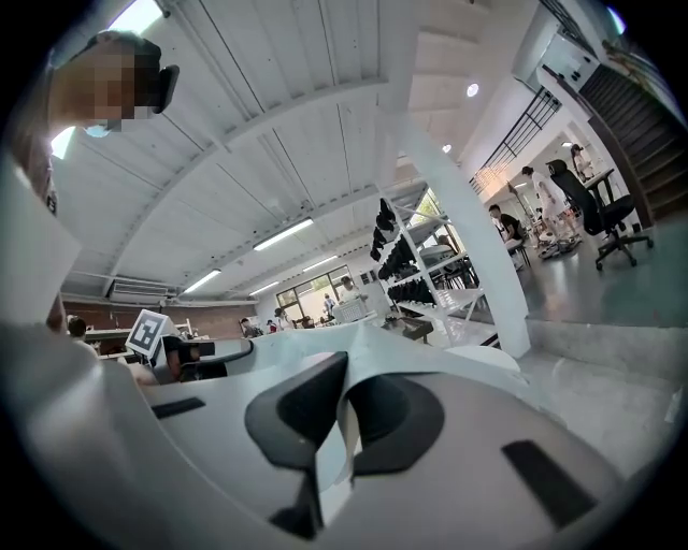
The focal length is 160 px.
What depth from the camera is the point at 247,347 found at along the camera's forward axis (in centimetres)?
19.1

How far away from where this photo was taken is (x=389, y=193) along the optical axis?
1546 mm

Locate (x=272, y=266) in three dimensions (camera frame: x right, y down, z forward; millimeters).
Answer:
(-2282, -123, 4619)

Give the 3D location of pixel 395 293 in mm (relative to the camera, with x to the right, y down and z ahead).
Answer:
(742, 364, 2527)

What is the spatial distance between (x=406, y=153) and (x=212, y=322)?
19.994ft

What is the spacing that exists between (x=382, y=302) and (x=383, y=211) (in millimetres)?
3472

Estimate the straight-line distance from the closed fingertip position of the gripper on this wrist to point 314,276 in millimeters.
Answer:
4711

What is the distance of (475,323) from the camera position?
1.64 m

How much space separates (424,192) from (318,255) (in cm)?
348.7

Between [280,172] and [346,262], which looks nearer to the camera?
[280,172]

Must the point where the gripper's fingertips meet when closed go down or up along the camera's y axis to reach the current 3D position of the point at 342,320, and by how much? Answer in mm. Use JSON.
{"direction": "down", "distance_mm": 626}

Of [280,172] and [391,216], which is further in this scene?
[280,172]

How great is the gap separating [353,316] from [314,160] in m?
2.19

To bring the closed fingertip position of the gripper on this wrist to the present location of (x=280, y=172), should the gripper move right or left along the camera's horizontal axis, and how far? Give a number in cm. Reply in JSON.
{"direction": "left", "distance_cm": 91.2}

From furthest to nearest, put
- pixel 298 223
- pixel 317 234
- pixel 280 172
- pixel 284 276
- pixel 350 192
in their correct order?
pixel 284 276
pixel 317 234
pixel 350 192
pixel 298 223
pixel 280 172

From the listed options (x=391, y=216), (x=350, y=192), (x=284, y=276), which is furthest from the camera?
(x=284, y=276)

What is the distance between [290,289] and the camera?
15.446 feet

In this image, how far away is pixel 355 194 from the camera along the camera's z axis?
2.99 m

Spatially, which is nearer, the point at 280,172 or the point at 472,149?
the point at 280,172

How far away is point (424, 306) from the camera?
74.12 inches

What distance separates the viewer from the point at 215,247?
2683 mm

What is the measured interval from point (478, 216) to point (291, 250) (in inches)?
161.34

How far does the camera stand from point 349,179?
8.535 feet

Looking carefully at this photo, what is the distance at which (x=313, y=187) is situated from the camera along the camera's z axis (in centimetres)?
244.7

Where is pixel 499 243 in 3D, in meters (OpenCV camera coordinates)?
(1.207, -0.222, 1.018)

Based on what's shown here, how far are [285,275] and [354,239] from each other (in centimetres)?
232.7

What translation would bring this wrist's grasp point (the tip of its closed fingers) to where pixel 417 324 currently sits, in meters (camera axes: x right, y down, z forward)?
(0.565, 0.384, 1.117)
